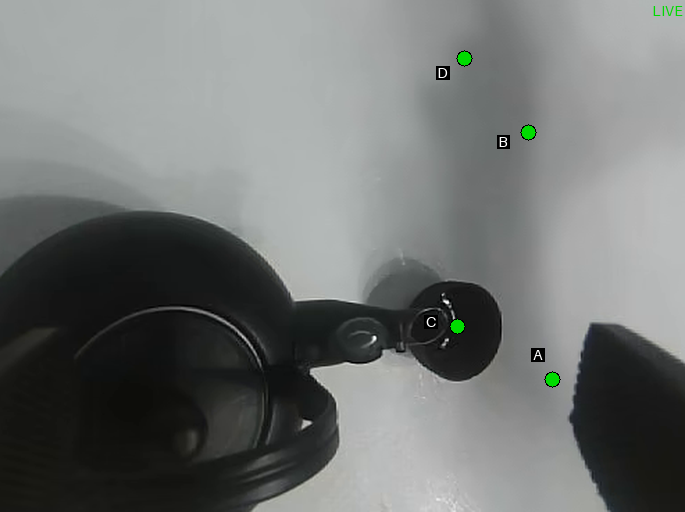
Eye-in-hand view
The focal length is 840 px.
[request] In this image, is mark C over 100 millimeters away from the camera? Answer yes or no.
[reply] yes
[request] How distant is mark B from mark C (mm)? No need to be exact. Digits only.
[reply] 104
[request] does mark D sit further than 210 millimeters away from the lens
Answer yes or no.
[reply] yes
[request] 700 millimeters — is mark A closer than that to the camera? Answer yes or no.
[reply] yes
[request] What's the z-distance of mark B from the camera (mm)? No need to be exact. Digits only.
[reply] 399
